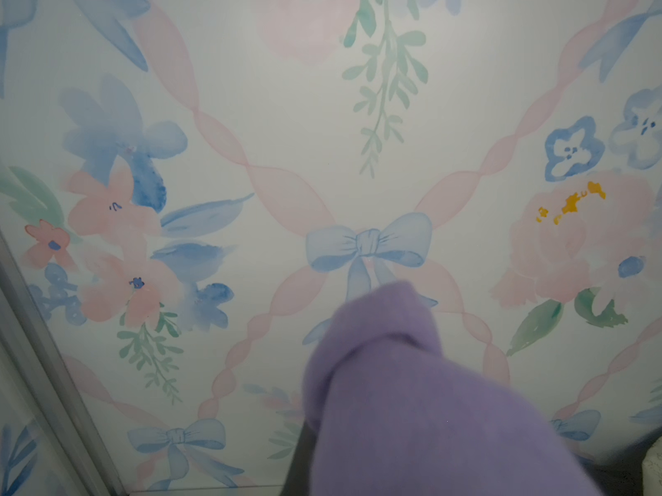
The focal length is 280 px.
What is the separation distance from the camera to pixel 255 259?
12.43 inches

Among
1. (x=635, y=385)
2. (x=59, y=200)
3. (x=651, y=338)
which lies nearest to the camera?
(x=59, y=200)

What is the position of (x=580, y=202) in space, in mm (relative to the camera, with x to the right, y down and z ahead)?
(275, -47, 309)

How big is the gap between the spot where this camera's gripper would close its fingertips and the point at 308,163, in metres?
0.234

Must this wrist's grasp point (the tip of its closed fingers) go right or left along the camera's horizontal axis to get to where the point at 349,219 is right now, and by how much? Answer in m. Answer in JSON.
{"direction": "right", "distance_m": 0.021}

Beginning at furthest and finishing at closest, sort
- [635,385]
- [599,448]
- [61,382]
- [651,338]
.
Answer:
[599,448] → [635,385] → [651,338] → [61,382]

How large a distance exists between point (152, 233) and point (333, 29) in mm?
262

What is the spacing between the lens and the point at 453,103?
10.72 inches

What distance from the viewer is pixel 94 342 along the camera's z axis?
13.49 inches

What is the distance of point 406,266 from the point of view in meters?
0.327

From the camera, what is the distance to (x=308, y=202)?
0.298 meters

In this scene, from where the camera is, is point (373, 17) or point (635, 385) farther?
point (635, 385)

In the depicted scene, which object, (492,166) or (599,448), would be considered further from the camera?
(599,448)

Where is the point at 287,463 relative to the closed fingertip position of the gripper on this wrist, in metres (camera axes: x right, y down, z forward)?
(-0.066, 0.262, 0.332)

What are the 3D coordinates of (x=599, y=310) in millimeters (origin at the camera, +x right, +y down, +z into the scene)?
(344, 75, 356)

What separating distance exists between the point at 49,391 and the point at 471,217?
537 millimetres

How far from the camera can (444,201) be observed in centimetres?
30.4

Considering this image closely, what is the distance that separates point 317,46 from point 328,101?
0.139ft

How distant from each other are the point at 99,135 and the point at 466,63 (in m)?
0.352

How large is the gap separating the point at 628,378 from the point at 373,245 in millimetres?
425

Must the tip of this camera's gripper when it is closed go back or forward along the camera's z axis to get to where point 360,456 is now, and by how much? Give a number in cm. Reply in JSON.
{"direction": "back", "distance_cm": 2.7}

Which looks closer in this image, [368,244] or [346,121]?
[346,121]

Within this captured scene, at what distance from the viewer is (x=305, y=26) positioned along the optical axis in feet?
0.810

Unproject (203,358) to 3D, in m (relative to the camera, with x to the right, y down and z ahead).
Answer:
(-0.166, 0.136, 0.358)

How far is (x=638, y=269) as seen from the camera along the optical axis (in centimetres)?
33.9

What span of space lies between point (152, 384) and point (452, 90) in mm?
483

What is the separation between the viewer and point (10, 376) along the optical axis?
30.9cm
